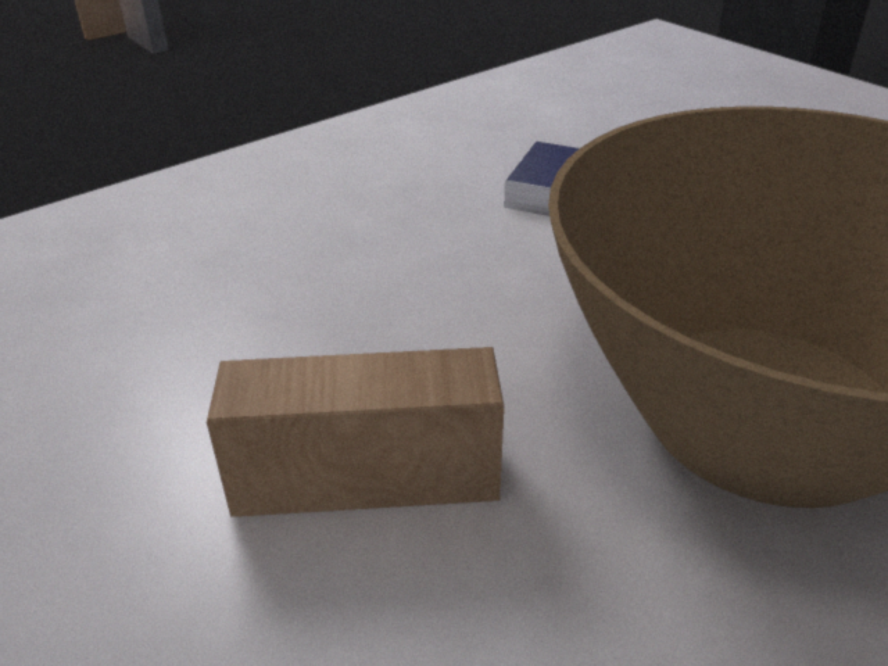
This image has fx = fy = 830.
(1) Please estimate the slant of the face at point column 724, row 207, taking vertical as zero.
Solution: 27 deg.
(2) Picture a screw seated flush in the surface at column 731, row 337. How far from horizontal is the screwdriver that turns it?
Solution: 90 deg.
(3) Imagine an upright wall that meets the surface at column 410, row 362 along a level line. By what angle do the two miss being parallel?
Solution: 90 deg.
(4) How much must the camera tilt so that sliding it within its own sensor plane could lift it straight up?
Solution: 38 deg.
